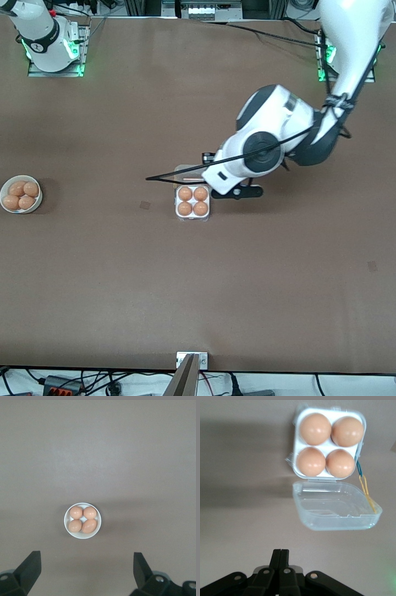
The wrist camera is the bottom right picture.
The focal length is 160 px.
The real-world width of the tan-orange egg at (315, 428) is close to 4.3 cm.
